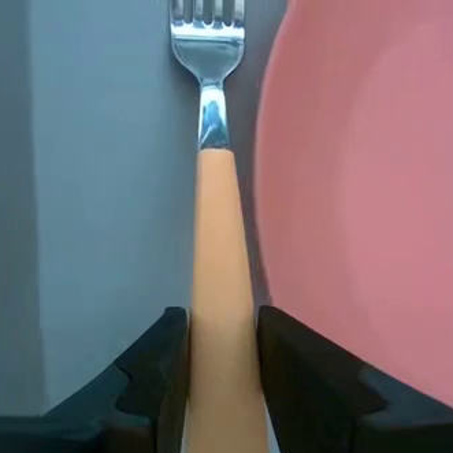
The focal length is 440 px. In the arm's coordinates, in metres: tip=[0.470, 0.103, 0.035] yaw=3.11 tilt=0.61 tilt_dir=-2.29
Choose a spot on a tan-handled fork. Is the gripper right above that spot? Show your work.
Tan-handled fork: at (211, 163)
Spot straight below the gripper: (215, 327)
Gap right in the picture ≈ 0.002 m
Gap up in the picture ≈ 0.044 m
Picture right, in the arm's axes = (cos(yaw), sin(yaw)) = (cos(3.11), sin(3.11)) = (-1.000, 0.032)
Picture up, in the arm's axes = (-sin(yaw), cos(yaw)) = (-0.032, -1.000)
Move = gap right × picture right + gap up × picture up = 0.002 × (-1.000, 0.032) + 0.044 × (-0.032, -1.000) = (-0.003, -0.044) m
Target = tip + move = (0.470, 0.103) + (-0.003, -0.044) = (0.467, 0.059) m
Distance to move = √((-0.003)² + (-0.044)²) = 0.044 m
Lined up (within 0.02 m)? 0.044 ≥ 0.02, so no
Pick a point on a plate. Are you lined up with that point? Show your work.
Plate: at (418, 205)
Spot straight below the gripper: (215, 327)
Gap right in the picture ≈ 0.099 m
Gap up in the picture ≈ 0.043 m
Picture right, in the arm's axes = (cos(yaw), sin(yaw)) = (cos(3.11), sin(3.11)) = (-1.000, 0.032)
Picture up, in the arm's axes = (-sin(yaw), cos(yaw)) = (-0.032, -1.000)
Move = gap right × picture right + gap up × picture up = 0.099 × (-1.000, 0.032) + 0.043 × (-0.032, -1.000) = (-0.100, -0.040) m
Target = tip + move = (0.470, 0.103) + (-0.100, -0.040) = (0.370, 0.063) m
Distance to move = √((-0.100)² + (-0.040)²) = 0.108 m
Lined up (within 0.02 m)? 0.108 ≥ 0.02, so no
